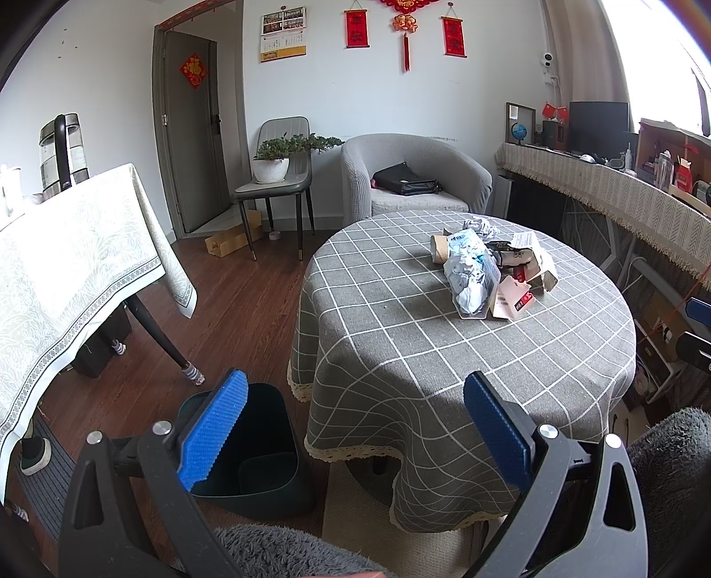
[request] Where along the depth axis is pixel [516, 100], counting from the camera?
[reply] Relative to the camera, pixel [516, 100] sits at a depth of 1.222 m.
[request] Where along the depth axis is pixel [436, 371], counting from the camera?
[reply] Relative to the camera, pixel [436, 371] sits at a depth of 0.200 m.
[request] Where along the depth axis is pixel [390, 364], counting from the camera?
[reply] Relative to the camera, pixel [390, 364] sits at a depth of 0.209 m.
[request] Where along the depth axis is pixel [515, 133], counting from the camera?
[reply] Relative to the camera, pixel [515, 133] sits at a depth of 1.300 m.
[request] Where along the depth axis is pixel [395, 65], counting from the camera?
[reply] Relative to the camera, pixel [395, 65] sits at a depth of 1.227 m.
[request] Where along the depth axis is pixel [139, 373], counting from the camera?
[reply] Relative to the camera, pixel [139, 373] sits at a depth of 0.803 m.
